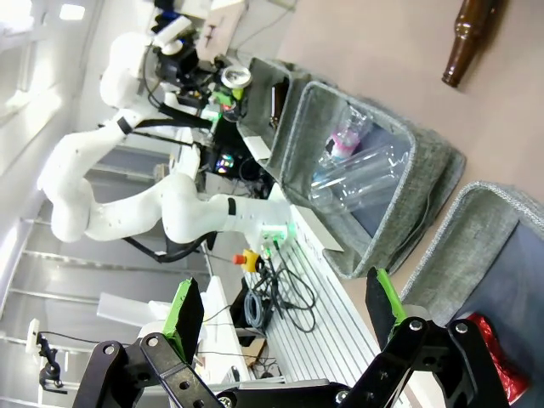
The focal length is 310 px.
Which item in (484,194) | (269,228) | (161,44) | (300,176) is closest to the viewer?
(484,194)

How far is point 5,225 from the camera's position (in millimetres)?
2226

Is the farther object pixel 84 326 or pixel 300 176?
pixel 84 326

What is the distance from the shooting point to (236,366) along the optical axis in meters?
1.008

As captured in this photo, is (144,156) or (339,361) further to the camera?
(144,156)

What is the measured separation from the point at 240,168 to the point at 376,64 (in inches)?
79.17

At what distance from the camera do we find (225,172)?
2.525 m

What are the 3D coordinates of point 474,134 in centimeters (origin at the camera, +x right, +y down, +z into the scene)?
(26.9, -10.0, 34.4)

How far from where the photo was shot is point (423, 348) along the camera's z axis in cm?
9.7

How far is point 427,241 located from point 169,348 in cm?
39.5

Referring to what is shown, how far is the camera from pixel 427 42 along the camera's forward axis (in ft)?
1.366

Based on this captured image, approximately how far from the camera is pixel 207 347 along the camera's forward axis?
1.231 metres

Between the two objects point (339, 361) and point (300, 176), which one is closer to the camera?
point (300, 176)

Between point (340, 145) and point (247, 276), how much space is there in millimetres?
816

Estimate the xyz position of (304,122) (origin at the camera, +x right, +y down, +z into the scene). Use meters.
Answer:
(0.061, -0.163, 0.565)

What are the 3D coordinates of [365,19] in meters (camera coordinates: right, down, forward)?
(0.199, -0.409, 0.561)

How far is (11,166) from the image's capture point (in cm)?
225.2

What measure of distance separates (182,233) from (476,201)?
2.521 feet

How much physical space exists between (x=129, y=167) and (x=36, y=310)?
9.485ft

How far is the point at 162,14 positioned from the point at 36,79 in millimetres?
2327

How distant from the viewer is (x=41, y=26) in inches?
82.06

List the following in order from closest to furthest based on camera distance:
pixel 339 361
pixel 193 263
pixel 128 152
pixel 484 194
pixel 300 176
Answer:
pixel 484 194, pixel 300 176, pixel 339 361, pixel 193 263, pixel 128 152

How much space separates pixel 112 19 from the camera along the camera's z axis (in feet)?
11.859
